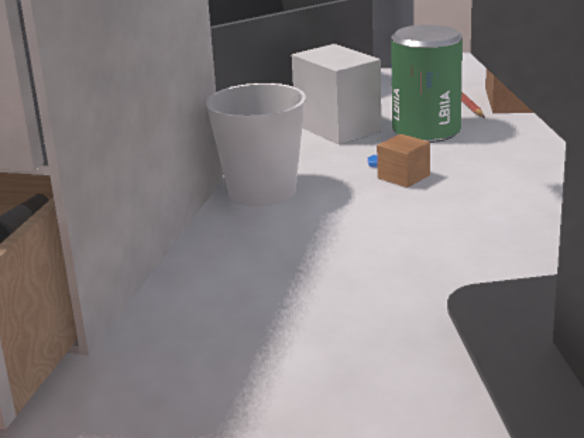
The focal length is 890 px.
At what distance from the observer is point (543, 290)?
650 millimetres

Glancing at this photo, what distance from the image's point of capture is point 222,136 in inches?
31.23

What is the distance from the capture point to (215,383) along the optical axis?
593 millimetres

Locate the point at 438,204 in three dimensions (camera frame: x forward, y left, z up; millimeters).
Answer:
(805, -132, 13)

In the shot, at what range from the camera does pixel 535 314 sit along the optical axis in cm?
62.4

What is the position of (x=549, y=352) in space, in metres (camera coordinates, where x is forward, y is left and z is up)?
(0.584, -0.167, -0.086)

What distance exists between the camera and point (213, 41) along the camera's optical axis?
3.091 feet

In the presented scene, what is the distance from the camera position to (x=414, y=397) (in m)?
0.57

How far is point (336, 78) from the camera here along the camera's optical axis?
0.91 meters

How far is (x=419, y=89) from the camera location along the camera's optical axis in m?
0.91

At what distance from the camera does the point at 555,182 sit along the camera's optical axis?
831 mm
